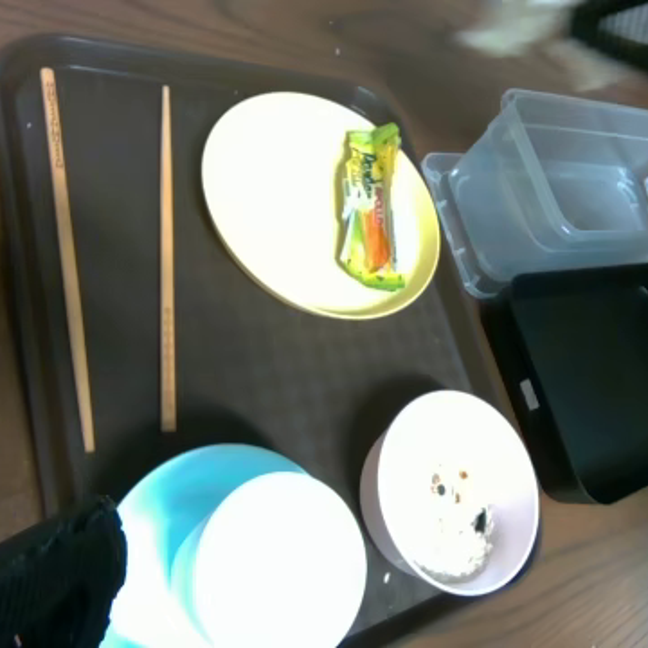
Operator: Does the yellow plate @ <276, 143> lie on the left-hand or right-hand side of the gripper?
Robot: left
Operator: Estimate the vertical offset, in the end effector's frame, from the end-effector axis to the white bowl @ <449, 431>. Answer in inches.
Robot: 6.8 inches down
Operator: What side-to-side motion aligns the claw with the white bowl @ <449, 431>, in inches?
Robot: 1.6 inches right
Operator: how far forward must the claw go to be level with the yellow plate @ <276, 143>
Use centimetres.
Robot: approx. 37.7 centimetres
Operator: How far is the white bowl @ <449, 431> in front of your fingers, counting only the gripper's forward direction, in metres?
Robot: approx. 0.264 metres
